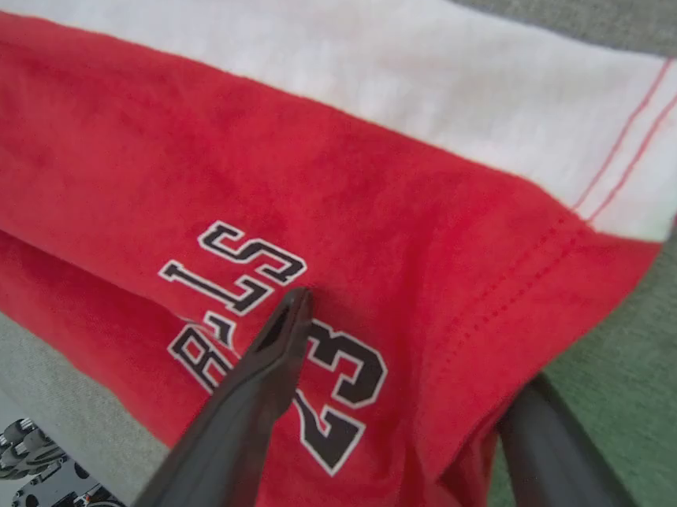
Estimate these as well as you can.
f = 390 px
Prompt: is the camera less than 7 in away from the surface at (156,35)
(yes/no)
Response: Yes.

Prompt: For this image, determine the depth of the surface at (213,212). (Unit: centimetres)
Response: The distance between the lens and the surface at (213,212) is 11.9 cm.

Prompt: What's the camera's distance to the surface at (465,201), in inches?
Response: The estimated depth of the surface at (465,201) from the camera is 3.7 in.

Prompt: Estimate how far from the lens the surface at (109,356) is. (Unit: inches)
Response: Along the camera's viewing axis, the surface at (109,356) is 5.1 in out.

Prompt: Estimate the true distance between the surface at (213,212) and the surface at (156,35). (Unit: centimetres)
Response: In the real scene, the surface at (213,212) and the surface at (156,35) are separated by 6.3 cm, point to point.

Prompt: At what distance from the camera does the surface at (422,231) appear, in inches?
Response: The range from the camera to the surface at (422,231) is 3.9 in.

